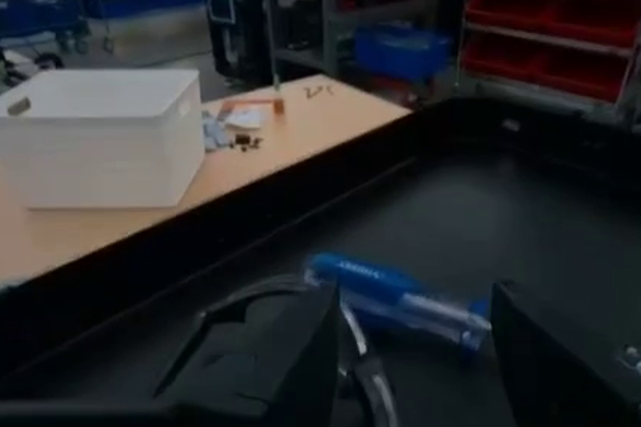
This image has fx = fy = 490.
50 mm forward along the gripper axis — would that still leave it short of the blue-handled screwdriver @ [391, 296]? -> yes
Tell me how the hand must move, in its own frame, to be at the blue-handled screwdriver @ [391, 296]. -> 1 mm left, 52 mm down and 99 mm forward
